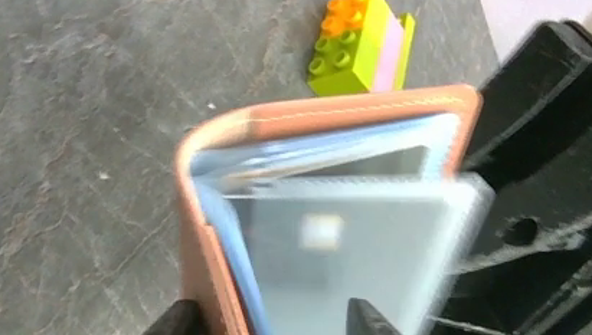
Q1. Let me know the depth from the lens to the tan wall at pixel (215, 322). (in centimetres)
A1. Around 12.0cm.

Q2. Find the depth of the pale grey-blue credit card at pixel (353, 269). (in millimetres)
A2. That's 139mm.

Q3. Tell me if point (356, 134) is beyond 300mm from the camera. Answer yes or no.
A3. no

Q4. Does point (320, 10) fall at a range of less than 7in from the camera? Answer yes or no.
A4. no

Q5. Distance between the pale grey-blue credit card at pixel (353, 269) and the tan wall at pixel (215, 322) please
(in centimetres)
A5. Roughly 3.6cm.

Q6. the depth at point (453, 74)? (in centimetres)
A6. Close to 53.6cm.

